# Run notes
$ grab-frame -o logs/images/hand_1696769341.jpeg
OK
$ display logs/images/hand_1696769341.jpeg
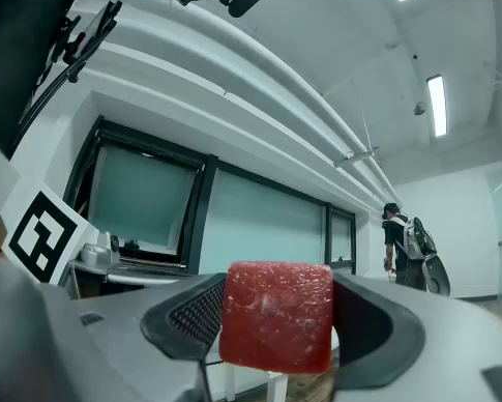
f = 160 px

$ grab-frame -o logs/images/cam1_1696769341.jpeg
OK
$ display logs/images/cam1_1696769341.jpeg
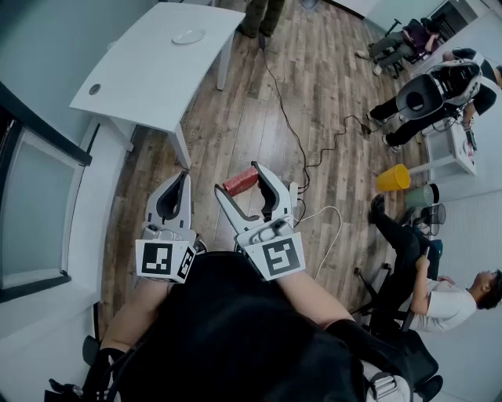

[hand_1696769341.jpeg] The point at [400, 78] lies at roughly 124 cm from the camera.
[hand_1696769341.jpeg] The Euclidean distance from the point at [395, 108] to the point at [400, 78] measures 60 cm.
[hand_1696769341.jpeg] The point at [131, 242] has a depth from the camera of 98 cm.
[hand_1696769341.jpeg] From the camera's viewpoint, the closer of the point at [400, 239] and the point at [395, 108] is the point at [400, 239].
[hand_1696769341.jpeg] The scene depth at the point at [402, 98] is 149 cm.
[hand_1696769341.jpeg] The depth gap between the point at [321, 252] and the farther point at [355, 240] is 43 cm.
